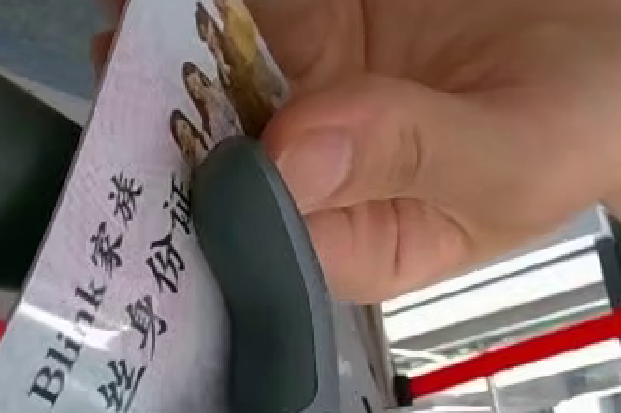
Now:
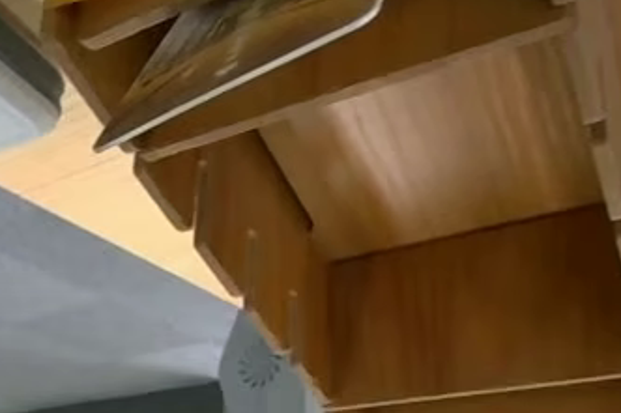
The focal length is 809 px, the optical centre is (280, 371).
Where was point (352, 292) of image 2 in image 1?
out of view
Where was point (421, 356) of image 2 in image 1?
out of view
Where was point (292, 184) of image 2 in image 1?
out of view
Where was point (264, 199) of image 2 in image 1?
out of view
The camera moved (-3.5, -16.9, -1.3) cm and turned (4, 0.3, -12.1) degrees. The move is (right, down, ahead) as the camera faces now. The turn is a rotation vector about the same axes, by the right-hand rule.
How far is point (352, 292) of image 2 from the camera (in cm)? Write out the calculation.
Match in image 1: out of view, so can't triangulate
Depth by eye ≈ 26.2 cm
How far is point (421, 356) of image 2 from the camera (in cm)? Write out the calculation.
Match in image 1: out of view, so can't triangulate
Depth by eye ≈ 24.3 cm
